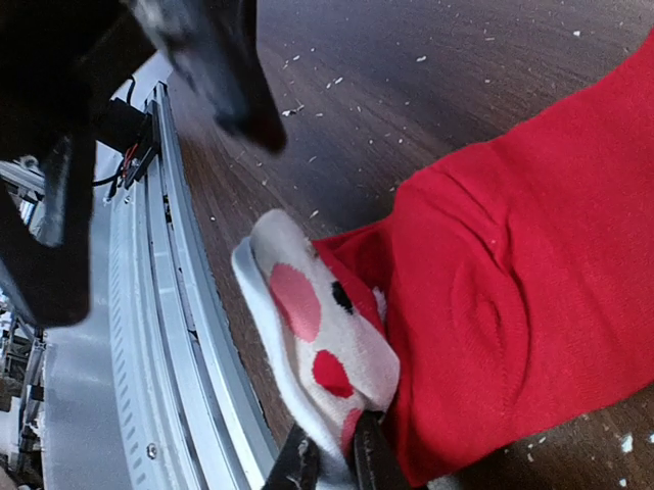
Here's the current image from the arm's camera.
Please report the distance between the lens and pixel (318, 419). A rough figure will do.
The distance from the camera to pixel (318, 419) is 74 mm.
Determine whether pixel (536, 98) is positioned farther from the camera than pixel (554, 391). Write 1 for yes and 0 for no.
1
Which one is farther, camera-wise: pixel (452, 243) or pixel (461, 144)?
Comparing pixel (452, 243) with pixel (461, 144), the object at greater depth is pixel (461, 144).
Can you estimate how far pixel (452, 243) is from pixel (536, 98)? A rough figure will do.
Pixel (452, 243) lies at a distance from pixel (536, 98) of about 66 mm.
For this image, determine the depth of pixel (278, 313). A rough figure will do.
Measured from the camera, pixel (278, 313) is 84 mm away.
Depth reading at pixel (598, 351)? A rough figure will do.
The range from the camera to pixel (598, 351) is 63 mm.
